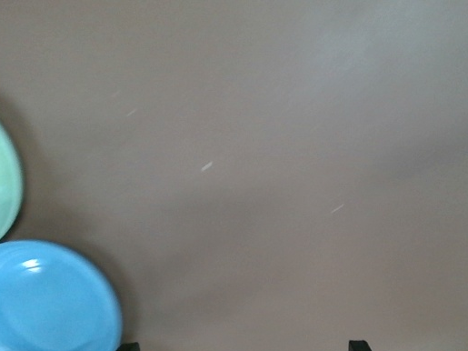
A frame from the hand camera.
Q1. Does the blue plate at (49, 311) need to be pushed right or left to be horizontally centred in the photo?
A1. right

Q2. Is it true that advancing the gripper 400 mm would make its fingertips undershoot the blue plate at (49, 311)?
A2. no

